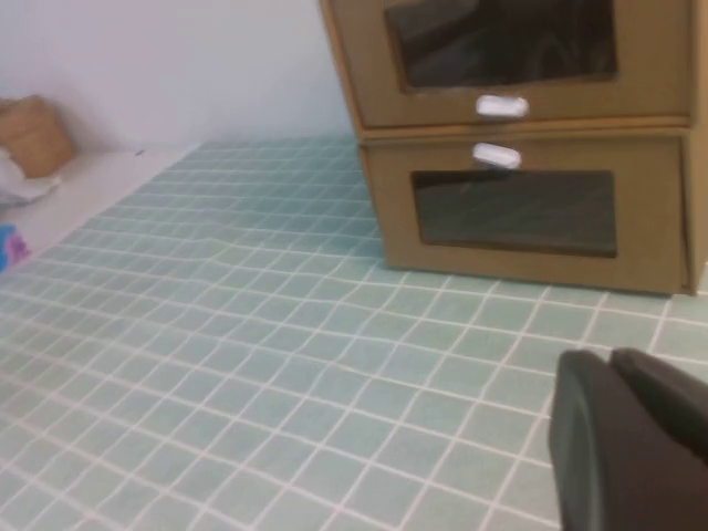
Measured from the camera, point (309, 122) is 109.7 cm away.
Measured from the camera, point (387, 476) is 45.8 cm away.
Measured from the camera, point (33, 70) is 136.4 cm away.
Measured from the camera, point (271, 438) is 52.1 cm away.
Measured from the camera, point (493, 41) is 48.4 cm away.
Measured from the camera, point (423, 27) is 50.7 cm away.
